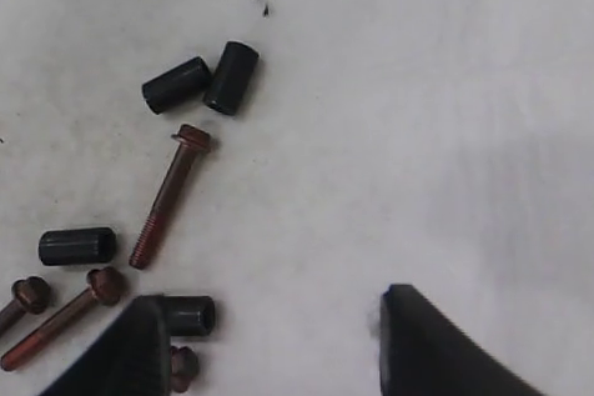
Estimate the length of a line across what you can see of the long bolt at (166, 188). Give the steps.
Actual size ≈ 7.3 cm
Edge pixels: (128, 260), (198, 129)
Apparent size = √((198 − 128)² + (260 − 129)²) = 149 px
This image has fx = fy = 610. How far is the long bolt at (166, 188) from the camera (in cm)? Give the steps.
Depth = focal length × actual size ÷ apparent size = 610 × 7.3 ÷ 149 = 29.9 cm
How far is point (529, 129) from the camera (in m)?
0.26
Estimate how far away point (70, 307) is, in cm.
29.5
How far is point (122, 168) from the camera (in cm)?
31.5
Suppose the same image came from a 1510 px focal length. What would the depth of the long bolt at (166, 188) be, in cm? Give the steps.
Depth = focal length × actual size ÷ apparent size = 1510 × 7.3 ÷ 149 = 74.0 cm
